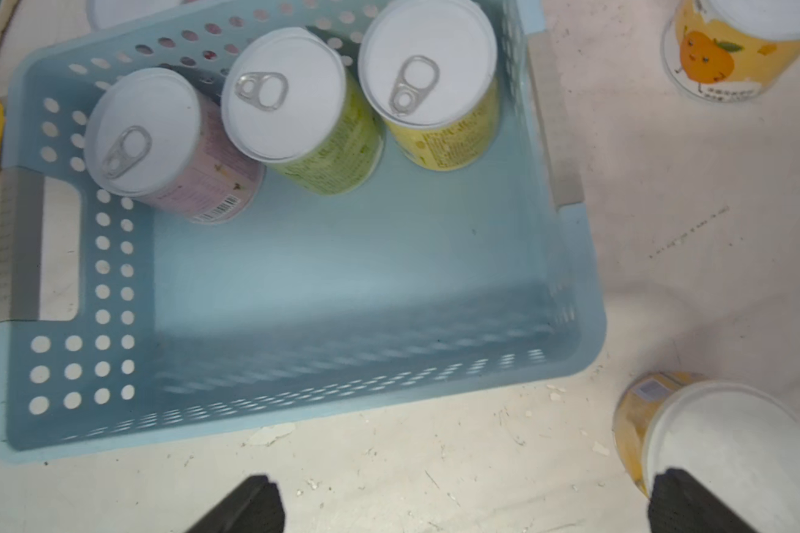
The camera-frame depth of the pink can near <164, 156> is 23.7 centimeters.
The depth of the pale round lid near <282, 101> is 23.2 centimeters.
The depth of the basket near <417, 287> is 26.5 centimeters.
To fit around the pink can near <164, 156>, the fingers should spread 6.8 centimeters.
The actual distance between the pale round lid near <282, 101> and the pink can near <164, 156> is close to 7.6 centimeters.
